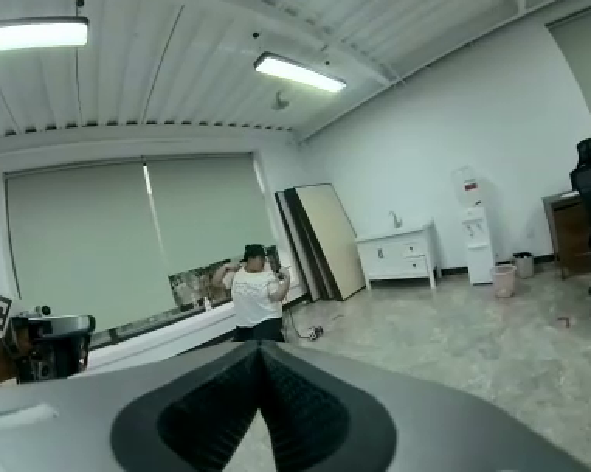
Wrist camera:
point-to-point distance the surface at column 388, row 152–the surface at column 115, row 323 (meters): 4.3
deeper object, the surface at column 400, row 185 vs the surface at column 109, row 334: surface at column 400, row 185
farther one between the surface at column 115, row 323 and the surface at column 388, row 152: surface at column 388, row 152
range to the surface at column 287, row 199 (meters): 3.7
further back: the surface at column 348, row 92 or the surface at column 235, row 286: surface at column 348, row 92
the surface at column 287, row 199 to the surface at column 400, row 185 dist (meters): 1.7
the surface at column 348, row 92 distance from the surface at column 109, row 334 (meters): 4.6
